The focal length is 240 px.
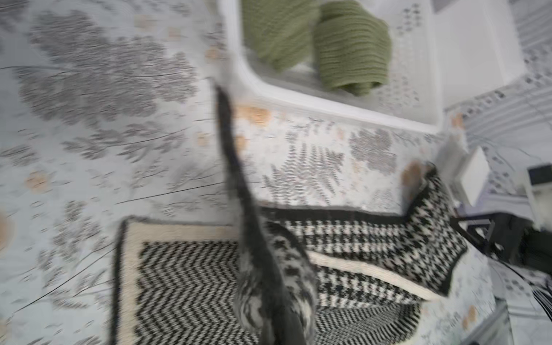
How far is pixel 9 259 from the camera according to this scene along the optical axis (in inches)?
7.53

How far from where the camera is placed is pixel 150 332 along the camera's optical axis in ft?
0.754

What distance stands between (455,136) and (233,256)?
2.051 feet

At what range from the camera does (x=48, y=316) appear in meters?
0.197

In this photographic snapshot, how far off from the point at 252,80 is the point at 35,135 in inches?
7.51

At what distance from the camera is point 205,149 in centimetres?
28.6

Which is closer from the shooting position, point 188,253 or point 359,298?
point 188,253

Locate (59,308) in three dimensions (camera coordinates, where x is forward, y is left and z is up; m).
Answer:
(0.201, 0.182, -0.108)

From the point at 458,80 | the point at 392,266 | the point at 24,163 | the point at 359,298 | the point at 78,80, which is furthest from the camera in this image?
the point at 458,80

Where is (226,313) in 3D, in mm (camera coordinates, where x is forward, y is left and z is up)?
(270, 55, -150)

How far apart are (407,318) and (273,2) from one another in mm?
490

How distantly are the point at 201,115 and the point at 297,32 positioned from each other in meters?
0.143

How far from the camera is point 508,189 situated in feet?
2.168

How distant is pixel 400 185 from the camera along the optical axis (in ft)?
1.550

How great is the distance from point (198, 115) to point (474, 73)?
51.2 centimetres

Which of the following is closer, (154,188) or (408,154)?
(154,188)

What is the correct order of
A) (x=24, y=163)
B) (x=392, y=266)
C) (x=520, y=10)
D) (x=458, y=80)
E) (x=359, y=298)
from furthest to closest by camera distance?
1. (x=520, y=10)
2. (x=458, y=80)
3. (x=392, y=266)
4. (x=359, y=298)
5. (x=24, y=163)

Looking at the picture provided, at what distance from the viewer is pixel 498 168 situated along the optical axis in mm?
677

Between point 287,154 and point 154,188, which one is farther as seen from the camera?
point 287,154

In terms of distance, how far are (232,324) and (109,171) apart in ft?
0.653

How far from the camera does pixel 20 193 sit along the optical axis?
20.1 centimetres

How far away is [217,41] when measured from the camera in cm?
31.6

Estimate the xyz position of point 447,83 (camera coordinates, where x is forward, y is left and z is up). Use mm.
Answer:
(509, -349, 168)
